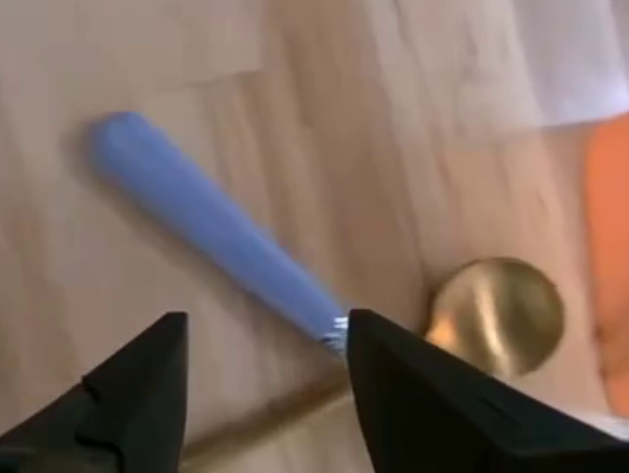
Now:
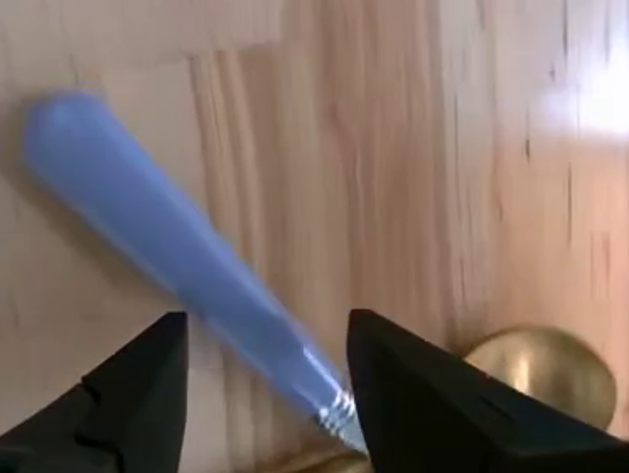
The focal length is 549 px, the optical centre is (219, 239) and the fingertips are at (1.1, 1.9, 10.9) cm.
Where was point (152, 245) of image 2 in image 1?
[188, 215]
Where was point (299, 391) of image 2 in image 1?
[310, 317]
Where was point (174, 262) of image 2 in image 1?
[205, 229]
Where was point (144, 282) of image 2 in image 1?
[185, 248]
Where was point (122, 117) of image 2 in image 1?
[157, 126]
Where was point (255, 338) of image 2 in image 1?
[272, 282]
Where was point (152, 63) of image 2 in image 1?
[175, 89]
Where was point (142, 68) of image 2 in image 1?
[167, 94]
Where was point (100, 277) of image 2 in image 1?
[152, 248]
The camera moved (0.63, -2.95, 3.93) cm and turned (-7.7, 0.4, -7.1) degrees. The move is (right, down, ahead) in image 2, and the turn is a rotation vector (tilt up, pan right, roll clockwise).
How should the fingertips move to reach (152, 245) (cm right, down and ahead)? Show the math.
Same point in image 1: (188, 215)
Lens distortion: small
Corrected for the turn = (188, 215) rotated by (7.7, -0.4, 7.1) degrees = (192, 136)
Shift in y = 136 − 245 = -109 px
Pixels from centre = 136 − 239 = -103 px
Depth = (focal length × move down − pixels from centre × move ahead) ÷ shift = (549 × (-2.95) − (-103) × 3.93) ÷ (-109) = (-1619.55 − (-404.79)) ÷ (-109) = -1214.76 ÷ (-109) = 11.1 cm
Right of the camera = (x − centre x) × depth ÷ focal length = (152 − 219) × 11.1 ÷ 549 = -1.4 cm
Down from the camera = (y − centre y) × depth ÷ focal length = (245 − 239) × 11.1 ÷ 549 = 0.1 cm
From the fingertips = (right, down, depth) − fingertips = (-1.4, 0.1, 11.1) − (1.1, 1.9, 10.9) = (-2.5, -1.8, 0.2) cm
Between the fingers? maybe
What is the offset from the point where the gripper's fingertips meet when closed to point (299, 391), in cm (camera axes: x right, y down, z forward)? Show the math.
Same point in image 1: (310, 317)
Lens distortion: small
Corrected for the turn = (310, 317) rotated by (7.7, -0.4, 7.1) degrees = (299, 253)
Shift in y = 253 − 391 = -138 px
Pixels from centre = 253 − 239 = 14 px
Depth = (focal length × move down − pixels from centre × move ahead) ÷ shift = (549 × (-2.95) − 14 × 3.93) ÷ (-138) = (-1619.55 − 55.02) ÷ (-138) = -1674.57 ÷ (-138) = 12.1 cm
Right of the camera = (x − centre x) × depth ÷ focal length = (299 − 219) × 12.1 ÷ 549 = 1.8 cm
Down from the camera = (y − centre y) × depth ÷ focal length = (391 − 239) × 12.1 ÷ 549 = 3.4 cm
From the fingertips = (right, down, depth) − fingertips = (1.8, 3.4, 12.1) − (1.1, 1.9, 10.9) = (0.7, 1.5, 1.2) cm
Between the fingers? no
